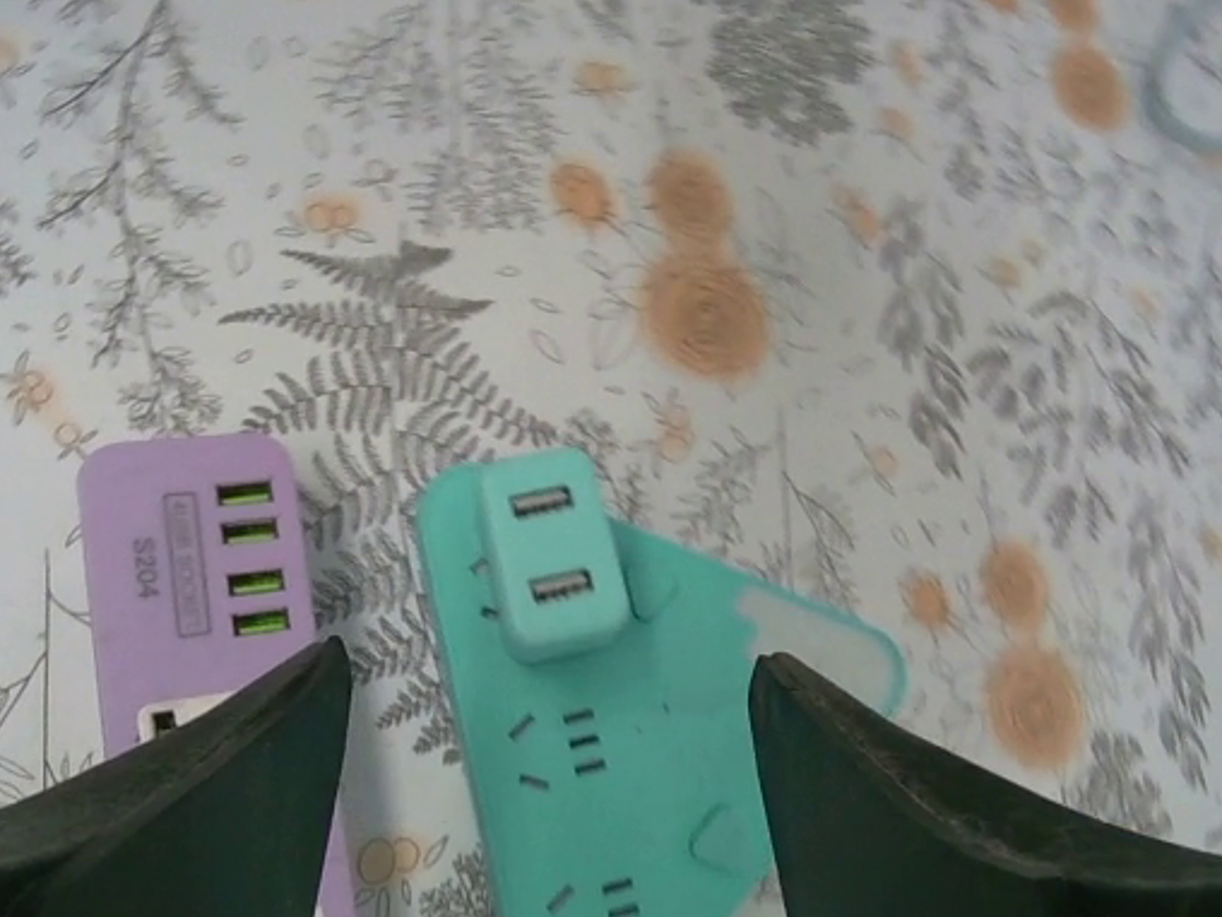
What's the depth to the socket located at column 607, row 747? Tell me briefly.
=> 23.6 cm, roughly.
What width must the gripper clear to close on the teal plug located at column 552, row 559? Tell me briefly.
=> Just about 2.6 cm.
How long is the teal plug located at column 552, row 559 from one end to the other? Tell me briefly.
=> Best guess, 4.3 cm.
